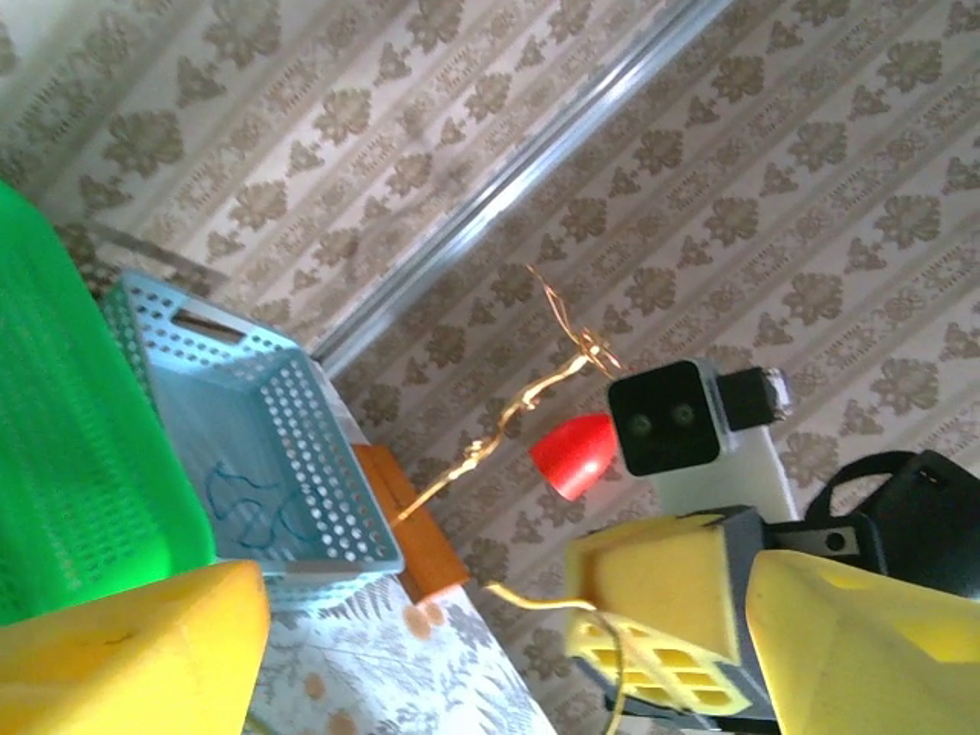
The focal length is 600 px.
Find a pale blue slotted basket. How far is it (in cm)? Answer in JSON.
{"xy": [233, 389], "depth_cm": 64.4}
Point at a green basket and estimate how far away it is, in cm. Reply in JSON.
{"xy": [103, 516], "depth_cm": 35.8}
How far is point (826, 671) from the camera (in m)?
0.07
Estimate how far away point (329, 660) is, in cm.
49.4
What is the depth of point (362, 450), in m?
0.76
